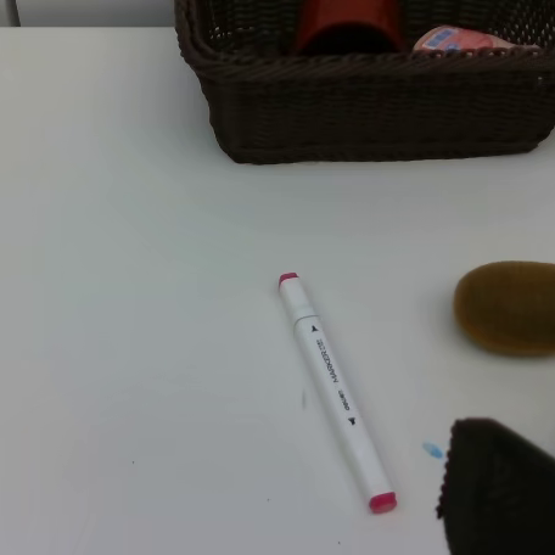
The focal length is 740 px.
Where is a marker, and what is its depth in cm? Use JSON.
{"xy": [340, 405], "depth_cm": 41.3}
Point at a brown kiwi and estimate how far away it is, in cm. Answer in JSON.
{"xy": [510, 302], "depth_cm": 43.7}
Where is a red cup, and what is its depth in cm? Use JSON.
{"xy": [351, 6], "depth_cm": 52.6}
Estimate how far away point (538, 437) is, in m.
0.41
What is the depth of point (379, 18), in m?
0.52
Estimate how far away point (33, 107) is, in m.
0.59
